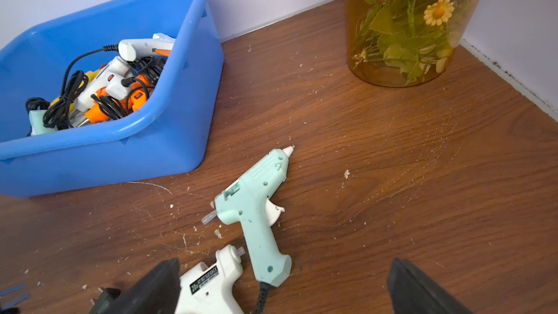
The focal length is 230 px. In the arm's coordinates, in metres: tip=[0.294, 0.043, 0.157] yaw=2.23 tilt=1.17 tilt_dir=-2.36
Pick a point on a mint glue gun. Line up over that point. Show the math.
Mint glue gun: pixel (253, 207)
Where the gripper would land: (323, 312)
Gap right in the picture: about -0.060 m
Gap up in the picture: about 0.084 m
Picture right, in the arm's axes = (cos(yaw), sin(yaw)) = (cos(2.23), sin(2.23)) = (-0.612, 0.790)
Picture up, in the arm's axes = (-sin(yaw), cos(yaw)) = (-0.790, -0.612)
Move = gap right * picture right + gap up * picture up = -0.060 * (-0.612, 0.790) + 0.084 * (-0.790, -0.612) = (-0.030, -0.099) m
Target = tip + move = (0.294, 0.043) + (-0.030, -0.099) = (0.264, -0.056) m
Length of the move = sqrt((-0.030)^2 + (-0.099)^2) = 0.103 m
Lined up to begin with (within 0.02 m)? 0.103 >= 0.02, so no
